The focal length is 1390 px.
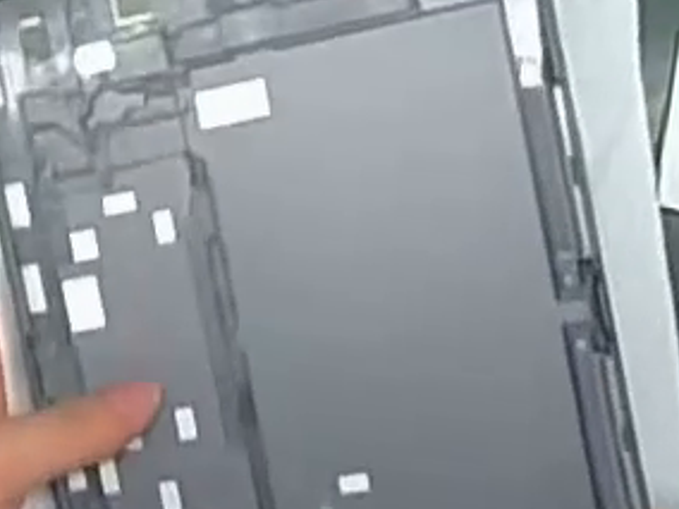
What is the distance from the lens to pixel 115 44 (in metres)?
0.409

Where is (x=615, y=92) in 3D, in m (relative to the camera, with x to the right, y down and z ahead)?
(0.080, -0.047, 0.434)

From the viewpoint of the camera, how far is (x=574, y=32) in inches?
17.01

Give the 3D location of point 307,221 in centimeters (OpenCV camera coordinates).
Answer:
(-1.0, -1.0, 41.4)

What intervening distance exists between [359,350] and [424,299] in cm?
2.4

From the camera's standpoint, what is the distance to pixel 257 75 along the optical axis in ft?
1.351

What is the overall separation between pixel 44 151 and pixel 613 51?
17.0cm

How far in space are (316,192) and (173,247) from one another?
0.045 metres

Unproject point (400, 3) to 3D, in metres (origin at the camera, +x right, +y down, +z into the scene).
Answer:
(0.016, -0.072, 0.413)

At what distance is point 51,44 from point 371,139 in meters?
0.098

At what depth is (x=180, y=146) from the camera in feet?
1.349

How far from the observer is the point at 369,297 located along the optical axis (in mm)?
415

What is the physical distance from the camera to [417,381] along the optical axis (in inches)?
16.39

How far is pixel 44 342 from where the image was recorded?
1.334 ft

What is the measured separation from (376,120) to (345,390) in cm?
7.9

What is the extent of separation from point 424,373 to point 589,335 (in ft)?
0.155

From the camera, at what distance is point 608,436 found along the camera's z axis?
1.356ft

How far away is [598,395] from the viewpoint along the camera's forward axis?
0.414 m
